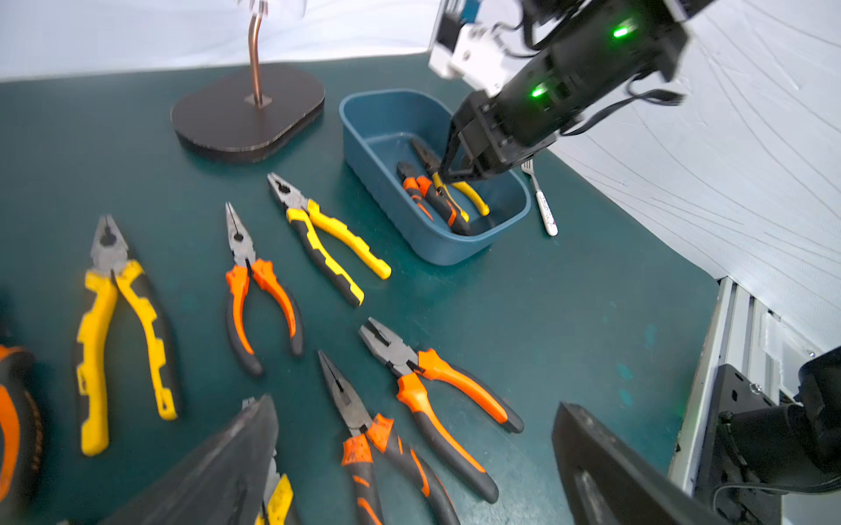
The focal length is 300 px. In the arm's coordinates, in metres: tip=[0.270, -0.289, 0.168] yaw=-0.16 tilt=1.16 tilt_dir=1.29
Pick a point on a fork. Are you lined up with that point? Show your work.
Fork: at (541, 204)
Going straight down, the gripper lands at: (358, 467)
Gap right in the picture: about 0.244 m
Gap up in the picture: about 0.322 m
Picture right, in the arm's axes = (cos(yaw), sin(yaw)) = (cos(-0.16), sin(-0.16)) = (0.987, -0.159)
Picture up, in the arm's axes = (-sin(yaw), cos(yaw)) = (0.159, 0.987)
Move = gap right * picture right + gap up * picture up = 0.244 * (0.987, -0.159) + 0.322 * (0.159, 0.987) = (0.292, 0.279) m
New position = tip + move = (0.270, -0.289) + (0.292, 0.279) = (0.562, -0.010) m
Length of the move = sqrt(0.292^2 + 0.279^2) = 0.404 m
Lined up (within 0.02 m)? 0.404 >= 0.02, so no
